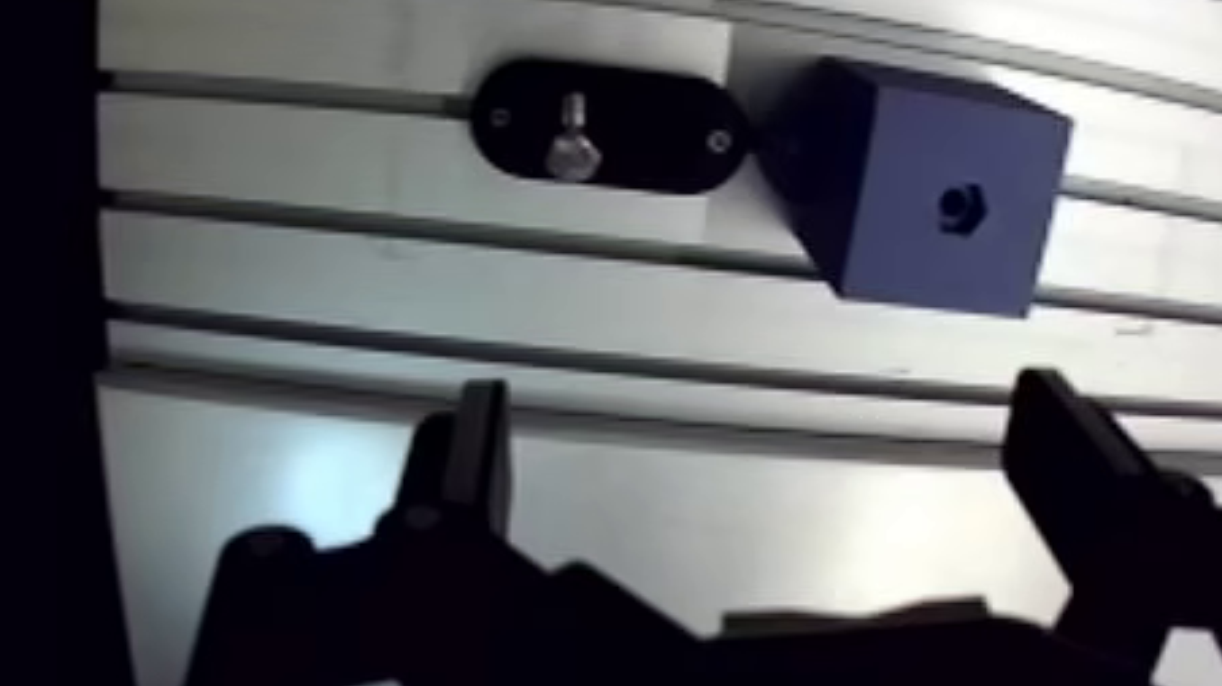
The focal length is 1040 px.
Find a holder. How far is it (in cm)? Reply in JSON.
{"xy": [663, 133], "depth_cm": 38.4}
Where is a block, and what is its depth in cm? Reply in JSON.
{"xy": [904, 239], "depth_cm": 33.9}
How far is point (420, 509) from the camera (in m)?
0.125
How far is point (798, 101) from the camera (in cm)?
39.0
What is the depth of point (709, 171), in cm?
39.0
